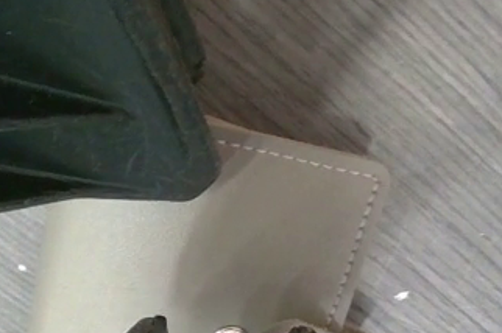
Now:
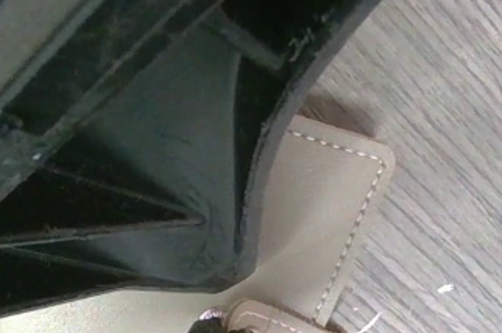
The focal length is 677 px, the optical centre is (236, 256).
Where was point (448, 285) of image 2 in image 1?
[404, 292]
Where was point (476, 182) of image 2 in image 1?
[418, 190]
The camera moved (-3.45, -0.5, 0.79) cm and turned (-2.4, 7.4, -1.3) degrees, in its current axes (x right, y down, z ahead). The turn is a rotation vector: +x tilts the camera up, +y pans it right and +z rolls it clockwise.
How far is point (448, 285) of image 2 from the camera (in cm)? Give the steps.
Match in image 1: (404, 292)
Lens distortion: small
Corrected for the turn = (404, 292) rotated by (2.4, -7.4, 1.3) degrees = (313, 266)
Shift in x = 313 − 448 = -135 px
Pixels from centre = 313 − 236 = 77 px
Depth = (focal length × move right − pixels from centre × move ahead) / shift = (677 × (-3.45) − 77 × 0.79) / (-135) = (-2335.65 − 60.83) / (-135) = -2396.48 / (-135) = 17.8 cm
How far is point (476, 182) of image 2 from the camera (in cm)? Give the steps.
Match in image 1: (418, 190)
Lens distortion: small
Corrected for the turn = (418, 190) rotated by (2.4, -7.4, 1.3) degrees = (329, 166)
Shift in x = 329 − 476 = -147 px
Pixels from centre = 329 − 236 = 93 px
Depth = (focal length × move right − pixels from centre × move ahead) / shift = (677 × (-3.45) − 93 × 0.79) / (-147) = (-2335.65 − 73.47) / (-147) = -2409.12 / (-147) = 16.4 cm
